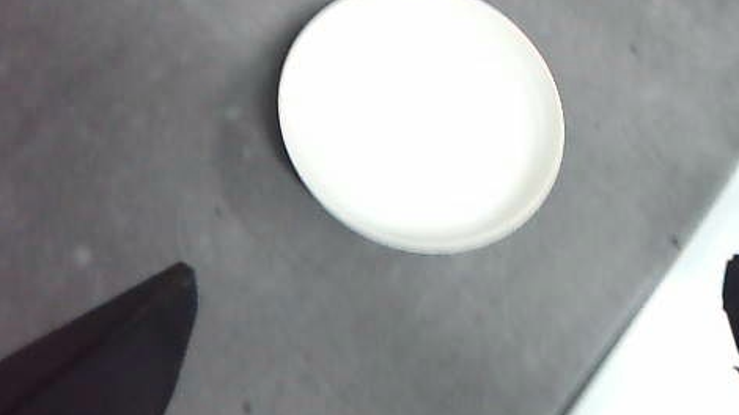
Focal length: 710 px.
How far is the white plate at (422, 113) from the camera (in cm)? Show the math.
Physical span ≈ 20.3 cm
Edge pixels: (280, 117), (562, 117)
Span in the image = 562 - 280 = 282 px
Distance = focal length * physical span / span in the image = 710 * 20.3 / 282 = 51.1 cm
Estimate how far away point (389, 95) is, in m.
0.516
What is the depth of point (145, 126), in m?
0.471
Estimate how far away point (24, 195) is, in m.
0.438
